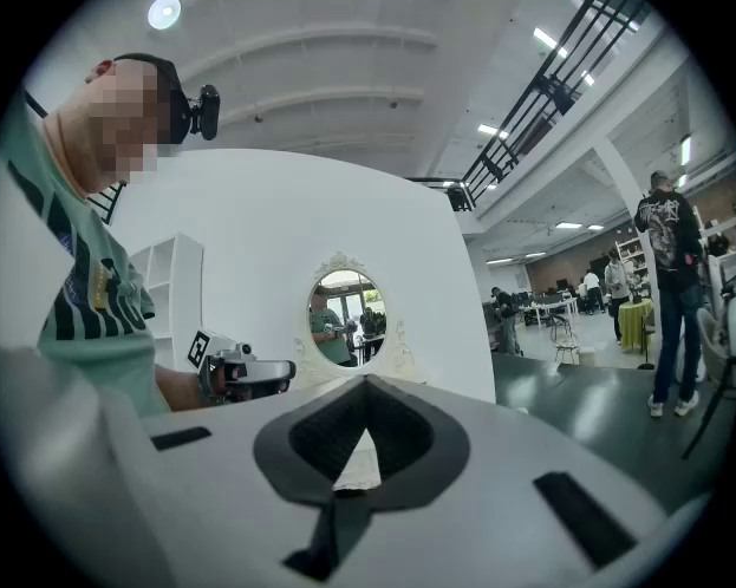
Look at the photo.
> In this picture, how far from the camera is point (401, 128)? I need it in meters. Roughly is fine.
~3.51m.
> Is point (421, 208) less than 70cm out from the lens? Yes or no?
No.
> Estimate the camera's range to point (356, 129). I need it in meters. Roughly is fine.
~3.44m.
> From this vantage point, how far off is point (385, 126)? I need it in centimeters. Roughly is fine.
~344cm.
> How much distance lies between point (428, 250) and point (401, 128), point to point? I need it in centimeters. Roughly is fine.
~463cm.
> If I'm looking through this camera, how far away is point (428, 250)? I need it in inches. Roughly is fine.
~44in.
